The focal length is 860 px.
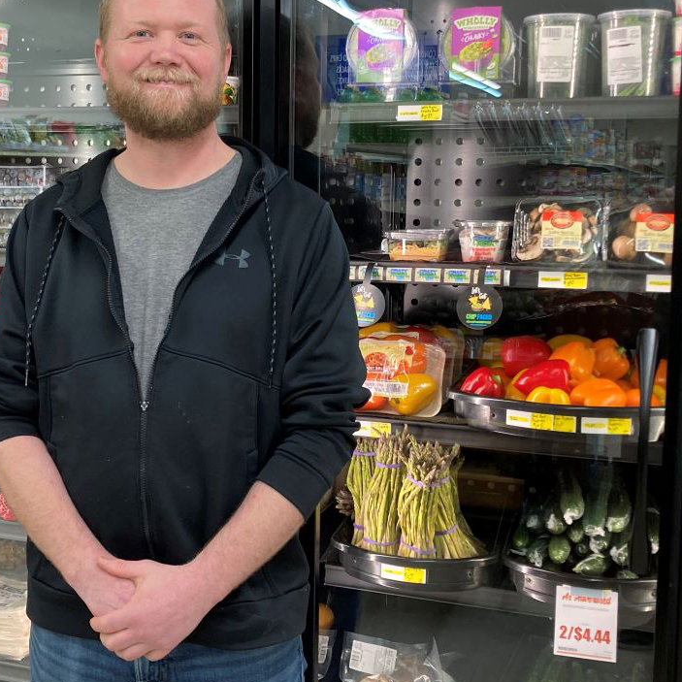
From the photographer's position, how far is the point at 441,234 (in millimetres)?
2015

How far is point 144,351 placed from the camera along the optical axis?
1.54m

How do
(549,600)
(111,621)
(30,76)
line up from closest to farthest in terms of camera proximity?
(111,621) < (549,600) < (30,76)

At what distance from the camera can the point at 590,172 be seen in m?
2.04

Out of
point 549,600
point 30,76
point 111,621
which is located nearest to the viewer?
point 111,621

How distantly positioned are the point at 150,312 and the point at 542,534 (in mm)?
1034

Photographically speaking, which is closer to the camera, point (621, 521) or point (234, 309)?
point (234, 309)

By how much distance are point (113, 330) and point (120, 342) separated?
3cm

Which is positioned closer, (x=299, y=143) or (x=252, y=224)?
(x=252, y=224)

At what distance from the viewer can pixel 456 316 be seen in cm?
226

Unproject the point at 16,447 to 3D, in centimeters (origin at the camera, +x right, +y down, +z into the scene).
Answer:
(-59, 19, 154)

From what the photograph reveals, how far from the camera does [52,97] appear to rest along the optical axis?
8.26ft

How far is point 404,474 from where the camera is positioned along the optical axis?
2.05 meters

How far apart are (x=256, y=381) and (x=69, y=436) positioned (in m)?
0.36

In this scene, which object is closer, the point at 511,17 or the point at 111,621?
the point at 111,621

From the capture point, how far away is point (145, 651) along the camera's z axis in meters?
1.45

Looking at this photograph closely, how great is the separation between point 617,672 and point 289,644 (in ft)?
3.11

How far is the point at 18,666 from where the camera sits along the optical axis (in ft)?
7.16

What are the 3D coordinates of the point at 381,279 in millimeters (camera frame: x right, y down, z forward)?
(90, -136, 1902)

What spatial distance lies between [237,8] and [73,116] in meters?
0.50

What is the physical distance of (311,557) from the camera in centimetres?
195

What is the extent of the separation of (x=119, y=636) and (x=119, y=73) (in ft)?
3.23

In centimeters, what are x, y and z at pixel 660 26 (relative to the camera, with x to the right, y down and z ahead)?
(67, -66, 179)
